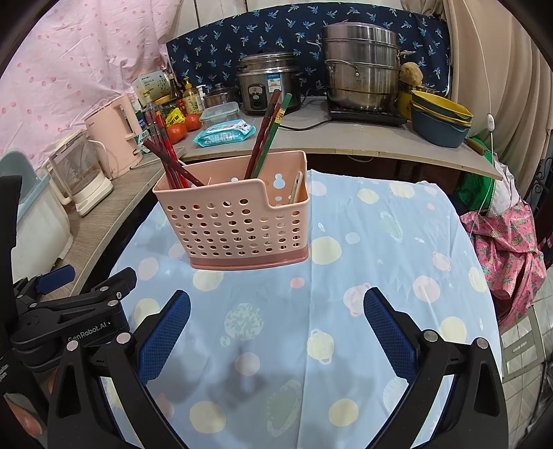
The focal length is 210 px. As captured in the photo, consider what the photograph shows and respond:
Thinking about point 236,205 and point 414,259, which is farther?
point 414,259

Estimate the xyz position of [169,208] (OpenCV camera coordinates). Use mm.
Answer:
(-133, -29, 237)

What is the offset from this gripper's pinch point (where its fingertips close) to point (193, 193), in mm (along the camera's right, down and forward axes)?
(-91, -78, 85)

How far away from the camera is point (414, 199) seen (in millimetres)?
380

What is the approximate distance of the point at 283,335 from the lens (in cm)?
23.6

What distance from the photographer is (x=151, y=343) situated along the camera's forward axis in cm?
6.0

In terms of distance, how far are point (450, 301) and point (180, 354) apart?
1.253 ft

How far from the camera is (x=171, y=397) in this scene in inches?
7.14

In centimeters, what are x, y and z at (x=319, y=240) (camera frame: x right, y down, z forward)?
(6.5, 1.3, 33.3)

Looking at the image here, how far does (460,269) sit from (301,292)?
27.1 centimetres

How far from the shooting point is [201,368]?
0.21 meters

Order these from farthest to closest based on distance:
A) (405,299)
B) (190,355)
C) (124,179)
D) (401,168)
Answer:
(401,168)
(124,179)
(405,299)
(190,355)

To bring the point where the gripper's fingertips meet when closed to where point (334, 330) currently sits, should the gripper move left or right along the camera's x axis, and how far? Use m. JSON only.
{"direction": "right", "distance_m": 0.067}

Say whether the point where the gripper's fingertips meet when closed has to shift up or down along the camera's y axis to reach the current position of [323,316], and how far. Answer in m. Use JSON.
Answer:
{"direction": "down", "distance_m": 0.068}

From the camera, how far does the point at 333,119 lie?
25.60 inches

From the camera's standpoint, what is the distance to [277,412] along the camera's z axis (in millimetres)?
172

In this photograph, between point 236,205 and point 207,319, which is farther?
point 207,319

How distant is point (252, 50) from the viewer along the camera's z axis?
0.75 meters

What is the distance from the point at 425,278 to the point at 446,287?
1.62 inches

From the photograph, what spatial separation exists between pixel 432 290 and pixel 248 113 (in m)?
0.87

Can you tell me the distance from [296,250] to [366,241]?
117mm

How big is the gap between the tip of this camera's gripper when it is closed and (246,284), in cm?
17.0

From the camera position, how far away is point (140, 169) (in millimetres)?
529

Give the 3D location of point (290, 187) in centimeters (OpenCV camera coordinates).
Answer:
(1.7, -6.0, 28.9)

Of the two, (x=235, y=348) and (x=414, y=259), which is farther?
(x=414, y=259)

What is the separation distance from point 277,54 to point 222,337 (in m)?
0.85

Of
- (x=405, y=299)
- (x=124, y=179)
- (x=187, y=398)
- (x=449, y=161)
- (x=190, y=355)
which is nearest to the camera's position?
(x=187, y=398)
